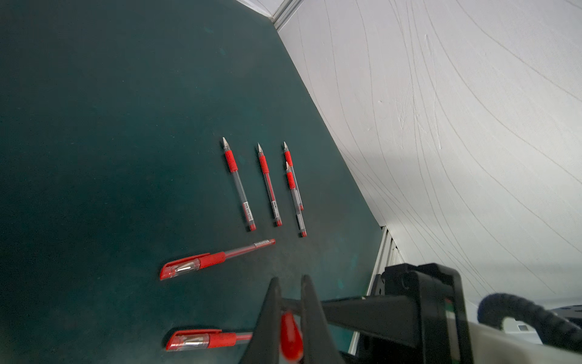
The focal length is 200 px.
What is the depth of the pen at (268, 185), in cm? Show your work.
Actual size ≈ 13.4 cm
Endpoints: (258, 144), (279, 225)
Size in the image = sqrt((279 - 258)^2 + (225 - 144)^2) = 84 px
Distance from the camera = focal length * actual size / size in the image = 200 * 13.4 / 84 = 31.9 cm
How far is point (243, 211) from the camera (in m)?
0.285
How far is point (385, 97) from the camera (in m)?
0.573
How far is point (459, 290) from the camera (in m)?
0.129
